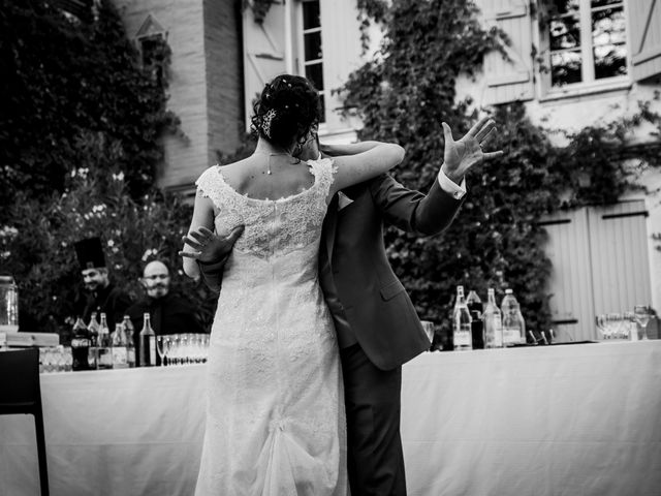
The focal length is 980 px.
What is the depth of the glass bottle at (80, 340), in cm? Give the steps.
Opposite edges: (79, 317), (79, 370)
Physical size ~ 29.5 cm
Apparent size = 370 - 317 = 53 px
Depth = focal length * physical size / apparent size = 980 * 29.5 / 53 = 545.5 cm
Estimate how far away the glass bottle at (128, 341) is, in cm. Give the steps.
Opposite edges: (127, 314), (131, 367)
Physical size ~ 30.0 cm
Apparent size = sqrt((131 - 127)**2 + (367 - 314)**2) = 53 px
Depth = focal length * physical size / apparent size = 980 * 30.0 / 53 = 554.7 cm
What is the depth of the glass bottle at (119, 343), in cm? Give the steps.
Opposite edges: (118, 323), (120, 368)
Physical size ~ 24.5 cm
Apparent size = sqrt((120 - 118)**2 + (368 - 323)**2) = 45 px
Depth = focal length * physical size / apparent size = 980 * 24.5 / 45 = 533.6 cm
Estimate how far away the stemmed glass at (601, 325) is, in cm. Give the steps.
Opposite edges: (601, 314), (601, 339)
Physical size ~ 12.5 cm
Apparent size = 339 - 314 = 25 px
Depth = focal length * physical size / apparent size = 980 * 12.5 / 25 = 490.0 cm
